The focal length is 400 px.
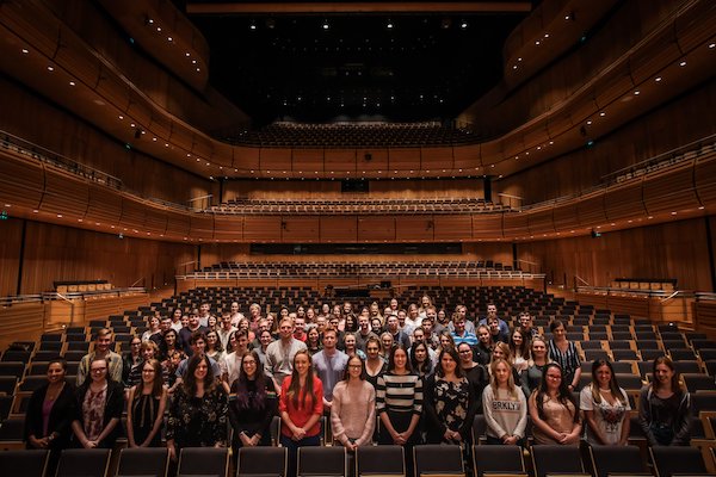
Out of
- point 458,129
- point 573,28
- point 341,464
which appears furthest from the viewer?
point 458,129

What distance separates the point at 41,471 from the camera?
9.20ft

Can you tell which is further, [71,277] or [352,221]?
[352,221]

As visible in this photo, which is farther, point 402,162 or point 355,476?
point 402,162

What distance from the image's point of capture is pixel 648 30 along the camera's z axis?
11844 mm

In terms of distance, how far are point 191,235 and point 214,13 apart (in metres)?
9.00

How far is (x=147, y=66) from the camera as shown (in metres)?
16.0

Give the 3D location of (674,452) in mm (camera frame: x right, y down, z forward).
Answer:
(2294, 1551, 2914)

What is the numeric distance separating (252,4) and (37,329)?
1358cm

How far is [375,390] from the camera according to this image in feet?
11.2

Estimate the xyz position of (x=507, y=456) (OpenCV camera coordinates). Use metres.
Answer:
(1.10, 1.60, 2.95)

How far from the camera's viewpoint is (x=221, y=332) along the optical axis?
621 centimetres

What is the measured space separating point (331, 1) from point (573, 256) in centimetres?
1415

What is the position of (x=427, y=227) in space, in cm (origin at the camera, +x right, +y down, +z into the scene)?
(334, -54, 1927)

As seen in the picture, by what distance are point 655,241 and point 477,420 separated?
12390 mm

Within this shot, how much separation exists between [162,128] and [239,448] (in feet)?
48.4

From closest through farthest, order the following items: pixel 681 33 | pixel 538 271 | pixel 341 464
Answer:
pixel 341 464 → pixel 681 33 → pixel 538 271

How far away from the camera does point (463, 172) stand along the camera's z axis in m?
20.2

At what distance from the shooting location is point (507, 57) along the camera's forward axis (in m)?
18.1

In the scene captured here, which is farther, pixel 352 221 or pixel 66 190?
pixel 352 221

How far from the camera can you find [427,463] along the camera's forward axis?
2961 millimetres

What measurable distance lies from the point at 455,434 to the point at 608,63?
49.6 ft

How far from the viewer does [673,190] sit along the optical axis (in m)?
9.70
